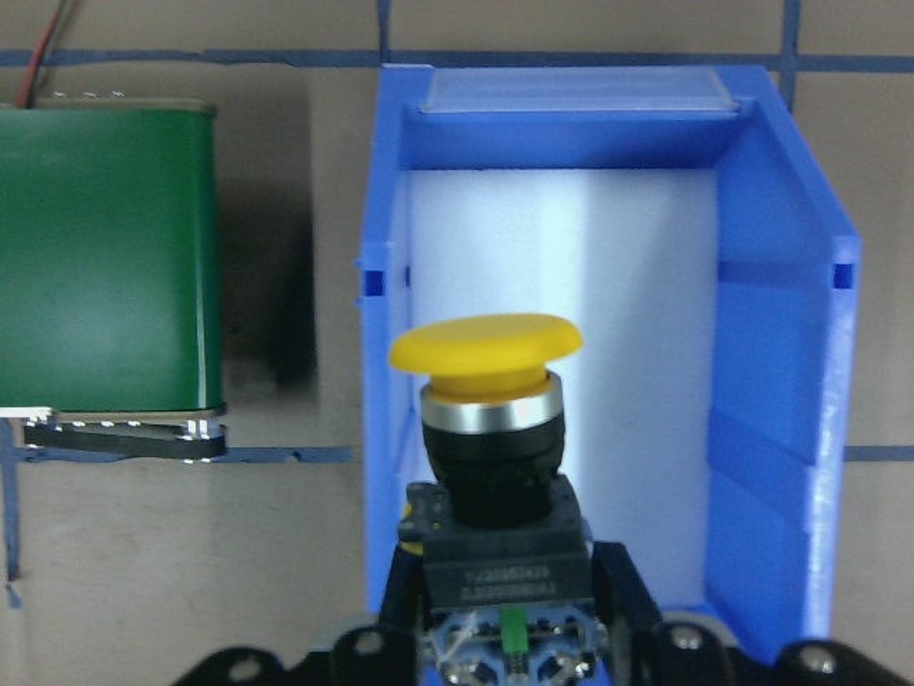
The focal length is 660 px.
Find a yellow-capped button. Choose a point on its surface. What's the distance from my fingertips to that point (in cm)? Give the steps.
Where the fingertips would meet: pixel (508, 582), depth ≈ 16.0 cm
Yellow-capped button: pixel (487, 358), depth ≈ 13.5 cm
Ahead = object depth - fingertip depth = 13.5 - 16.0 = -2.5 cm
Right of the fingertips ≈ -0.6 cm
Down from the fingertips ≈ -5.5 cm
Distance = √(ahead² + right² + down²) = √((-2.5)² + (-0.6)² + (-5.5)²) = 6.1 cm
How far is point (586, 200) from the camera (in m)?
0.367
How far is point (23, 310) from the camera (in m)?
0.333
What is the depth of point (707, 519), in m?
0.389
